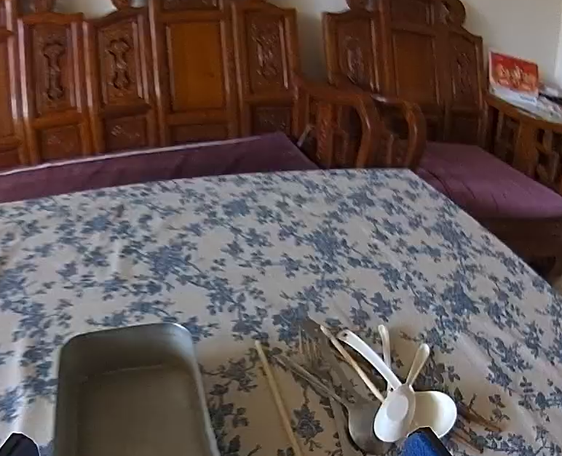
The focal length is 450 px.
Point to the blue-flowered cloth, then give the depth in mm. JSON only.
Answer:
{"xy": [148, 258], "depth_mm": 598}

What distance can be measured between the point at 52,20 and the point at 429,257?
4.389ft

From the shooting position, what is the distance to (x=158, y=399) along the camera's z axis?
37.5cm

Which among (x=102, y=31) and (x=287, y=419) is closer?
(x=287, y=419)

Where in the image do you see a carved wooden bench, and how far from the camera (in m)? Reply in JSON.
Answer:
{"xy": [148, 55], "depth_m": 1.350}

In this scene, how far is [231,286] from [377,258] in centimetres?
22.0

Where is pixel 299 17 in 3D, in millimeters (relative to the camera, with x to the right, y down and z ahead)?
(86, -763, 1488)

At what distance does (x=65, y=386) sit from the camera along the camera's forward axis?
34.3 cm

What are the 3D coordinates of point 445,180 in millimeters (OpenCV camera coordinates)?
(460, -146, 1192)

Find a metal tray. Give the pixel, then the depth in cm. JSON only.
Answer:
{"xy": [75, 396], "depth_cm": 36.0}

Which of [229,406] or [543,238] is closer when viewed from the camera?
[229,406]

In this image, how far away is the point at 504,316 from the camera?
533 mm

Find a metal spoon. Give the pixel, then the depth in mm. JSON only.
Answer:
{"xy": [359, 433], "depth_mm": 353}

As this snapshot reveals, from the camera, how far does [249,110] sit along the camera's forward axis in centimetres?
148.3

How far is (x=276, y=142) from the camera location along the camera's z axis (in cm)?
143.0

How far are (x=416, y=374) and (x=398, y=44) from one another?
144.8cm

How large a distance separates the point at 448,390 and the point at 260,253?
1.038 feet

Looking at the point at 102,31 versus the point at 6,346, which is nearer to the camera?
the point at 6,346

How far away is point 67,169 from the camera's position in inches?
48.70

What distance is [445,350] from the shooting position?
0.467 metres

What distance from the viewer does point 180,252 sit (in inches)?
24.26
